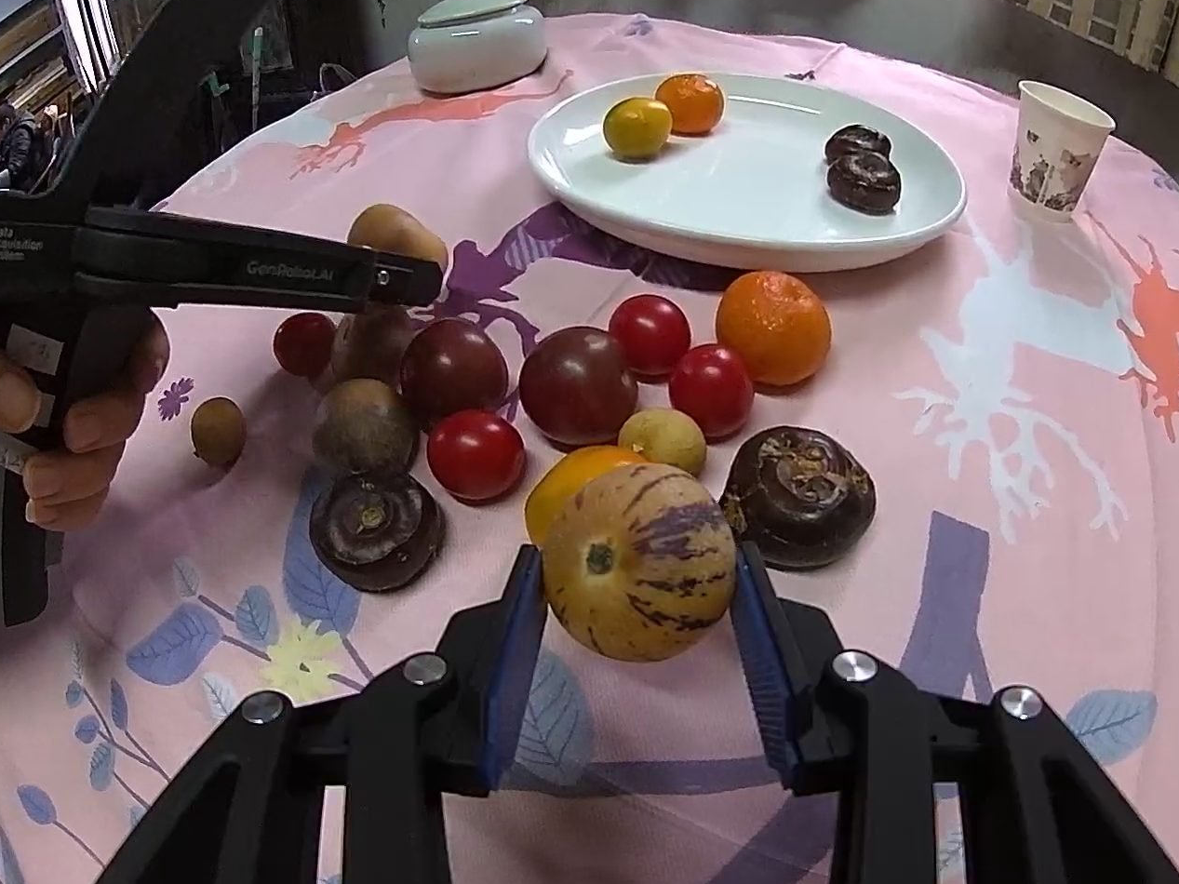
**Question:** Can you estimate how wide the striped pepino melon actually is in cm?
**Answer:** 3.9cm

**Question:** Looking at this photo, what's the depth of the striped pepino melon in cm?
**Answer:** 10.2cm

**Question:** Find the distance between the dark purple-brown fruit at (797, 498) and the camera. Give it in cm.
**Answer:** 15.6cm

